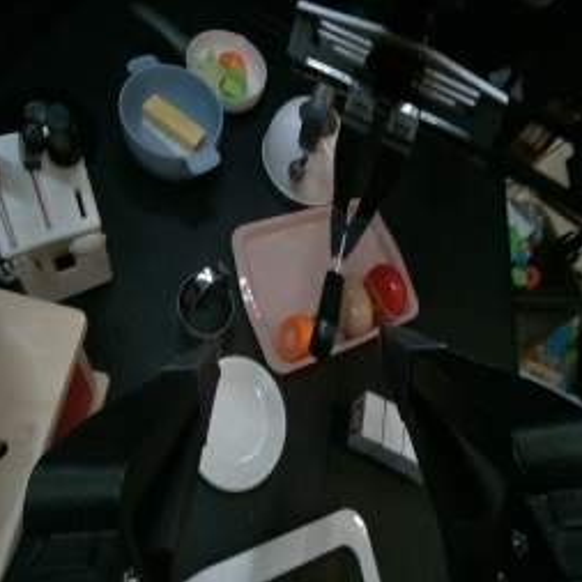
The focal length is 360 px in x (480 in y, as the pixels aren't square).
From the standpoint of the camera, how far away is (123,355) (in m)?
0.346

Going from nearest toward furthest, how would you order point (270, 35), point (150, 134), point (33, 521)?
point (33, 521) < point (150, 134) < point (270, 35)

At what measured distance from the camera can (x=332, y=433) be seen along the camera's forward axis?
14.64 inches

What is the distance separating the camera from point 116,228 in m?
0.391

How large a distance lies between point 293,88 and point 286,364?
337 millimetres

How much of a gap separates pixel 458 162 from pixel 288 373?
1.371ft

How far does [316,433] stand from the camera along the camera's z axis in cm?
36.8

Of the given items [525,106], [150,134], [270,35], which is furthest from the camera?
[525,106]

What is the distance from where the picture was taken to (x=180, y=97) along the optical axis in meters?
0.443

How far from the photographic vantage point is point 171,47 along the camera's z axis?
486mm

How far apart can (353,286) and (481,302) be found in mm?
214

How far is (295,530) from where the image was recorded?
32.5 centimetres

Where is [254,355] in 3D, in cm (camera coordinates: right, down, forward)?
(-3.9, 5.1, 38.1)

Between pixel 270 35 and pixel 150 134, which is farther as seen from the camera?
pixel 270 35

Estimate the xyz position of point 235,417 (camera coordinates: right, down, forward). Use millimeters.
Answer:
(-53, 92, 349)

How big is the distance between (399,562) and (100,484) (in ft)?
1.149

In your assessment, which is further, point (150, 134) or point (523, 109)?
point (523, 109)

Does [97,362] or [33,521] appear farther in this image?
[97,362]

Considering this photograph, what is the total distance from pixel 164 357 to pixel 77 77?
0.307m

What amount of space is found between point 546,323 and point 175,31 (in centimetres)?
82.8

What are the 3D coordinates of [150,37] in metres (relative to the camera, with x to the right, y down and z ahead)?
(-0.200, -0.270, 0.510)

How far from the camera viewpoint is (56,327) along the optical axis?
24.0cm

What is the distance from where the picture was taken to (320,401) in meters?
0.381
